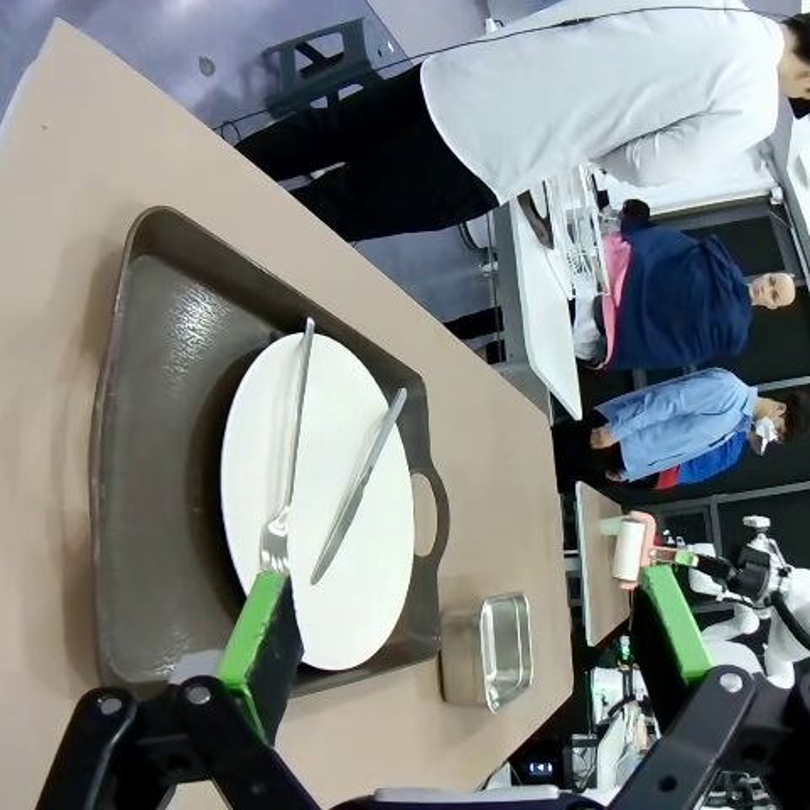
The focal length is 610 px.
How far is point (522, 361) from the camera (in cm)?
136.4
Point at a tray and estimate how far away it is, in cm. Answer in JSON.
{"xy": [198, 311], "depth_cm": 37.3}
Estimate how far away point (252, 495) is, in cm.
38.0
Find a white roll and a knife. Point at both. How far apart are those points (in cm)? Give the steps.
White roll: pixel (633, 532), depth ≈ 102.6 cm
Knife: pixel (351, 502), depth ≈ 48.6 cm
Difference across the image ≈ 41.5 cm
Depth difference = 102.6 − 48.6 = 54.0 cm
Distance = √(difference across the image² + depth difference²) = √(41.5² + 54.0²) = 68.1 cm
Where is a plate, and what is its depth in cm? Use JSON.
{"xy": [348, 615], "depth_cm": 45.2}
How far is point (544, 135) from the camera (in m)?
1.00
